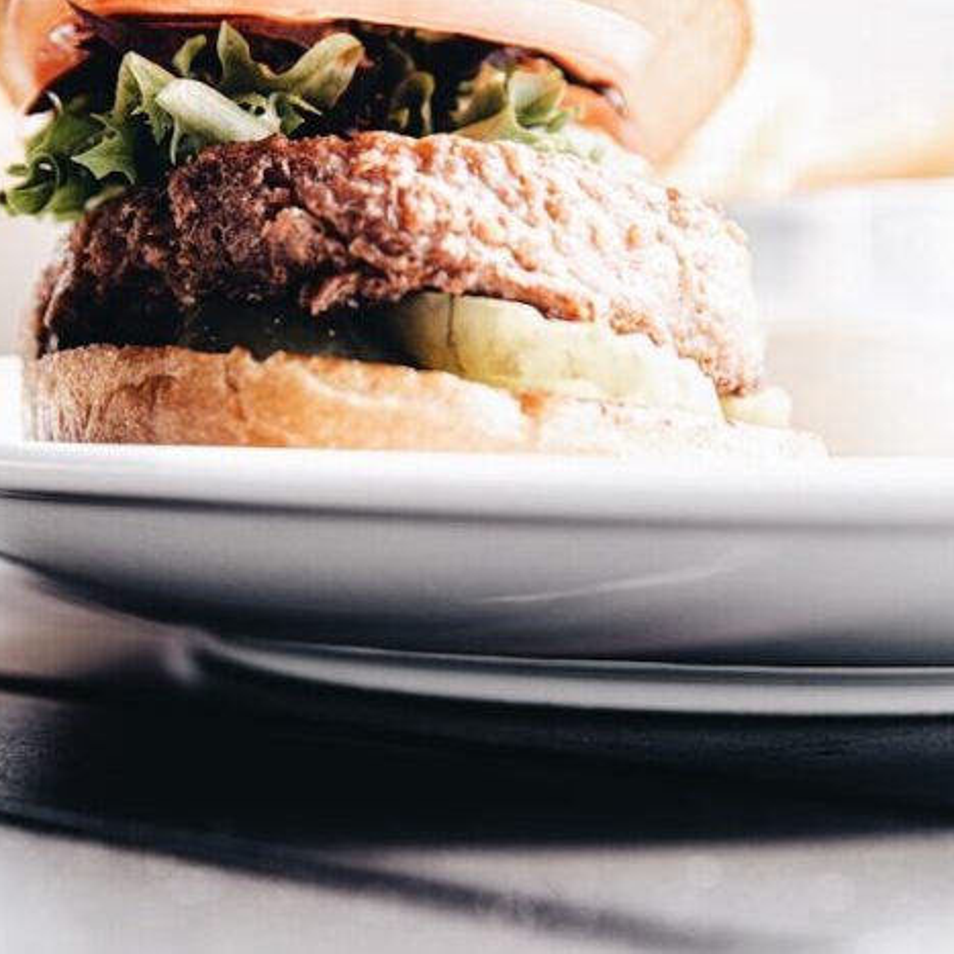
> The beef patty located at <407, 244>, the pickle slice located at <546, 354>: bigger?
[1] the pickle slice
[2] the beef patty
2
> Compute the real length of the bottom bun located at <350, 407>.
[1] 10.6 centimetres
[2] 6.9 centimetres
1
